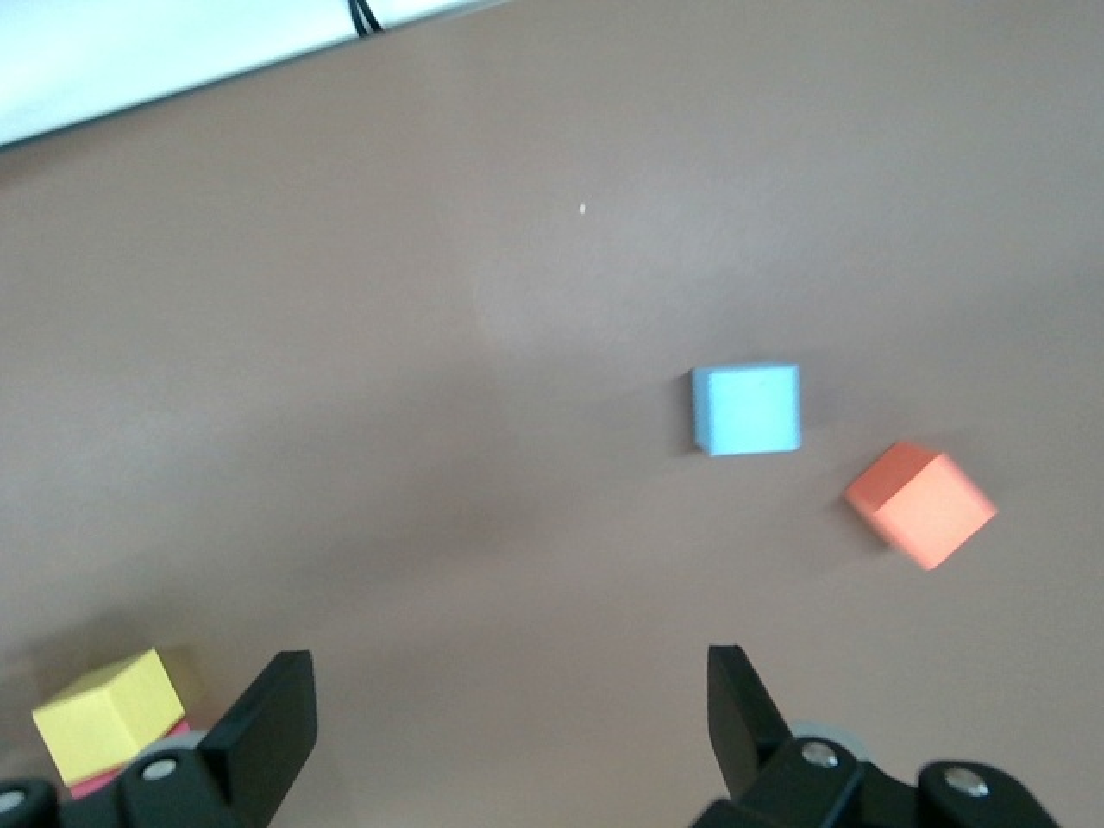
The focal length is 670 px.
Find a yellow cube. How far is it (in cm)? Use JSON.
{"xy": [121, 706], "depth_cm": 49.0}
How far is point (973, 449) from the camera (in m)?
0.53
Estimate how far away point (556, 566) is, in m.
0.54
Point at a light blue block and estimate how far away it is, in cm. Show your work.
Pixel: (746, 404)
Opposite edges: (745, 366), (749, 452)
Size in pixels = √((749 - 745)² + (452 - 366)²) = 86 px
True size ≈ 6.1 cm
Distance from the camera = focal length · true size / size in pixels = 670 · 6.1 / 86 = 47.5 cm
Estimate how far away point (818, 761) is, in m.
0.10
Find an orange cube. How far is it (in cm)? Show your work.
Pixel: (915, 495)
Opposite edges: (883, 536), (956, 468)
Size in pixels = √((956 - 883)² + (536 - 468)²) = 100 px
True size ≈ 7.1 cm
Distance from the camera = focal length · true size / size in pixels = 670 · 7.1 / 100 = 47.6 cm
